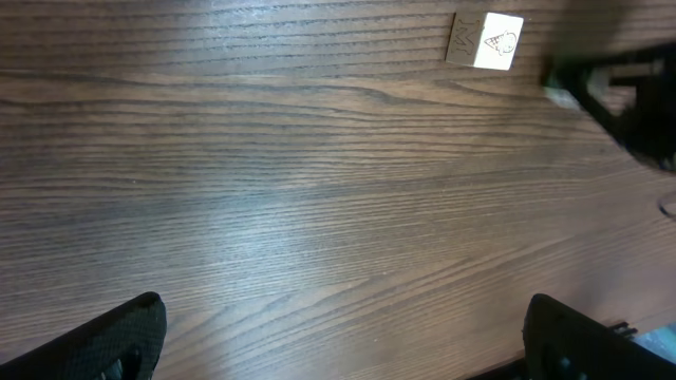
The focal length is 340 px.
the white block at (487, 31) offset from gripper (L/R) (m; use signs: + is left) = -0.087
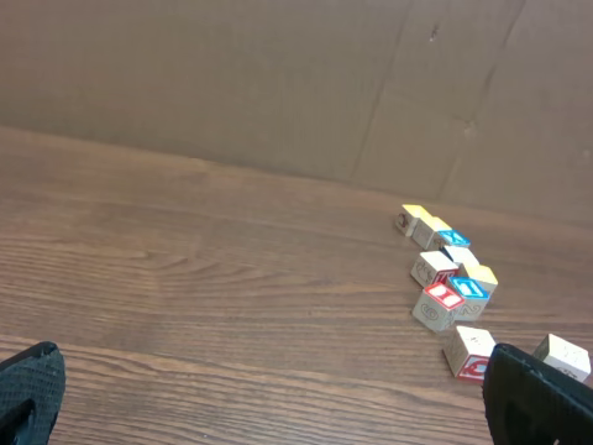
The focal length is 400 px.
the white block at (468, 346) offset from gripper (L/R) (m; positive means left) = -0.160
